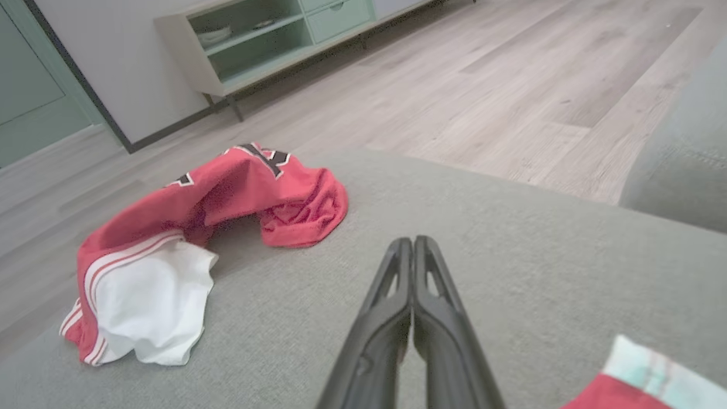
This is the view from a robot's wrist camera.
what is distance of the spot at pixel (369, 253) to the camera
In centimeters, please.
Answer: 31.3
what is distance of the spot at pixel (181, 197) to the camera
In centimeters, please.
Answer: 34.6
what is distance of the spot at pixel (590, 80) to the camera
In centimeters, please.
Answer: 127.2
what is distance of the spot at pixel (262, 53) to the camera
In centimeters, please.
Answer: 204.4
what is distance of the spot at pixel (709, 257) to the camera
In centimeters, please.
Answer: 22.2
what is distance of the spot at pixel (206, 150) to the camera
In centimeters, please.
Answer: 176.1
